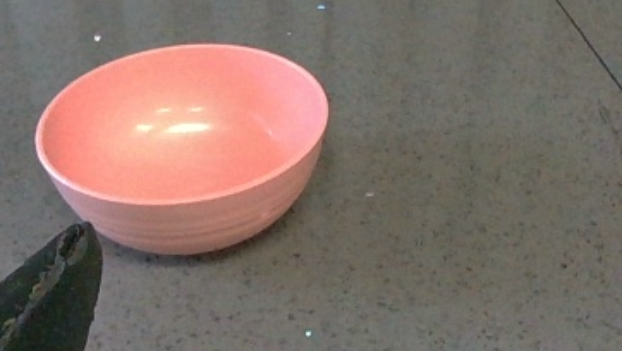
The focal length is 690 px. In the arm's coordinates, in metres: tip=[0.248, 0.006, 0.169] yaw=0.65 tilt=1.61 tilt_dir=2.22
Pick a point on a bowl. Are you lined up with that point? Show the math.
Bowl: at (186, 145)
Going straight down, the gripper lands: below the image
Error right in the image ≈ -0.079 m
Error up in the image ≈ 0.255 m
Image right, in the arm's axes = (cos(yaw), sin(yaw)) = (cos(0.65), sin(0.65)) = (0.796, 0.605)
Image up, in the arm's axes = (-sin(yaw), cos(yaw)) = (-0.605, 0.796)
Move = error right × image right + error up × image up = -0.079 × (0.796, 0.605) + 0.255 × (-0.605, 0.796) = (-0.217, 0.155) m
Target = tip + move = (0.248, 0.006) + (-0.217, 0.155) = (0.031, 0.161) m
Distance to move = √((-0.217)² + 0.155²) = 0.267 m
Lined up (within 0.02 m)? 0.267 ≥ 0.02, so no
